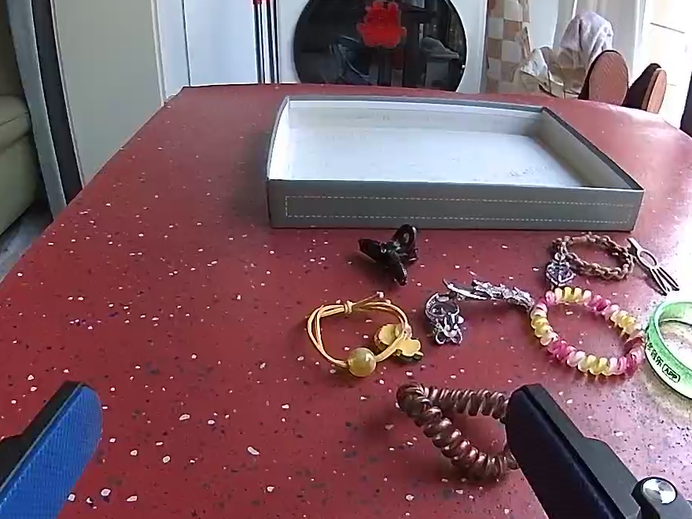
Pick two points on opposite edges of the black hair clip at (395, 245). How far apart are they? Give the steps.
Physical span ≈ 3.2 cm
Edge pixels: (379, 264), (414, 225)
Span in the image = sqrt((414 - 379)^2 + (264 - 225)^2) = 52 px
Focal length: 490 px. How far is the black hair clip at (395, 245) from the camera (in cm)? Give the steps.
Distance from the camera = focal length * physical span / span in the image = 490 * 3.2 / 52 = 30.2 cm
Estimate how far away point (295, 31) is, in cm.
126.8
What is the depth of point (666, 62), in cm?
125.2
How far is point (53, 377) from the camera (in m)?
0.222
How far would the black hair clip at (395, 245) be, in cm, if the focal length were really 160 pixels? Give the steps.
Distance from the camera = focal length * physical span / span in the image = 160 * 3.2 / 52 = 9.8 cm
